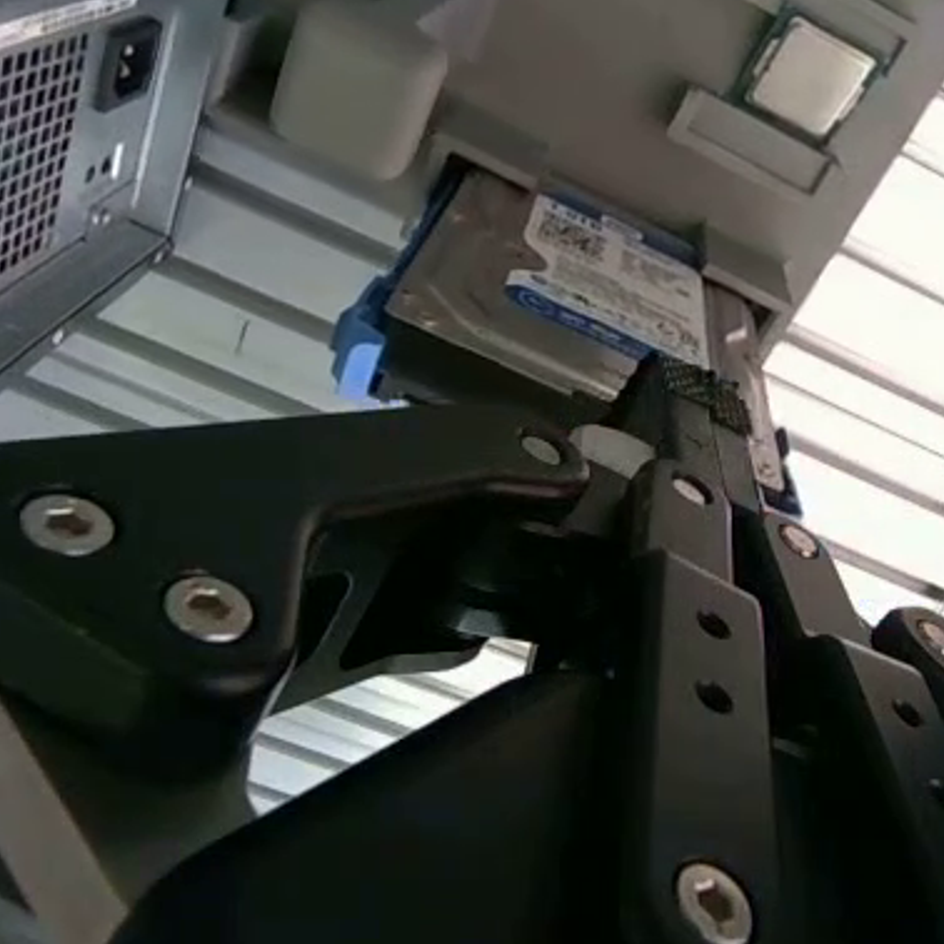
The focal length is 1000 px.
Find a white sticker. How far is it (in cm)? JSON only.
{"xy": [615, 290], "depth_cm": 28.3}
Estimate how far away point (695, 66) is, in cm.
32.3
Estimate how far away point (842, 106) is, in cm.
32.0
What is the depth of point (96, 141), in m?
0.30
